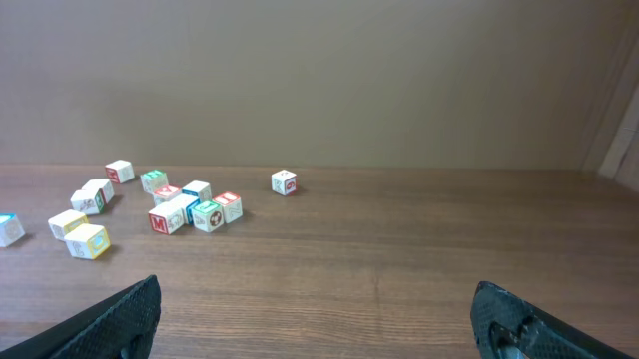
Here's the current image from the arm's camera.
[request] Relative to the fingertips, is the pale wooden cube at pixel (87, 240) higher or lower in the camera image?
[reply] higher
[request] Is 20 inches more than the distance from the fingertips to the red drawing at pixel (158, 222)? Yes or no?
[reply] yes
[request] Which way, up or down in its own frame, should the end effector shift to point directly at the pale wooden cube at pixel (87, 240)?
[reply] down
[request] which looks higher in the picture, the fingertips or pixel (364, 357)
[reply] the fingertips
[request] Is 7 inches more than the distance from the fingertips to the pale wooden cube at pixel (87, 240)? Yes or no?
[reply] no
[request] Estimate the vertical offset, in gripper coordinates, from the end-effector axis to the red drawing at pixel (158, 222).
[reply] 6.3 inches down
